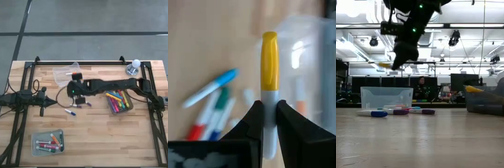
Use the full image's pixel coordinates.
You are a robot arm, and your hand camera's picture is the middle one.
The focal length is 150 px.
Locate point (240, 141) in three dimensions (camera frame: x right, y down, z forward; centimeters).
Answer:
(-0.3, 1.4, 3.7)

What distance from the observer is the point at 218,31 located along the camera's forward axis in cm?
23.2

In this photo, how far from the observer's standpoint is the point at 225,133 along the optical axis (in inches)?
8.89

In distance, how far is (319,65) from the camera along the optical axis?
0.361 m

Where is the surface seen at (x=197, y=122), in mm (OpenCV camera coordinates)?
(-71, 51, 201)

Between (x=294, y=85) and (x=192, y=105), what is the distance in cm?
20.0

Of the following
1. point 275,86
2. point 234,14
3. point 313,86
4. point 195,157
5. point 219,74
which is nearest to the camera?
point 195,157

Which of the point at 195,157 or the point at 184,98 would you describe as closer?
the point at 195,157

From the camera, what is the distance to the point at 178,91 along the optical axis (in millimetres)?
197

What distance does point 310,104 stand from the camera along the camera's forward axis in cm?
33.5

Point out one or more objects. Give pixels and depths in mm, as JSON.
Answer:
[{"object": "yellow-capped white marker", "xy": [270, 61], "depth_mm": 98}]

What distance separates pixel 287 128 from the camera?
80 mm

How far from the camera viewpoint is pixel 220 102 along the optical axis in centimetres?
21.6

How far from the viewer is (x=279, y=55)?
29.5cm

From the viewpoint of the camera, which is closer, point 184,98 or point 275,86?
point 275,86

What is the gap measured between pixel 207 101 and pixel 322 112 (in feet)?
0.875

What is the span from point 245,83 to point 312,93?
0.176 meters

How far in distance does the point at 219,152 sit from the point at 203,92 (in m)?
0.177
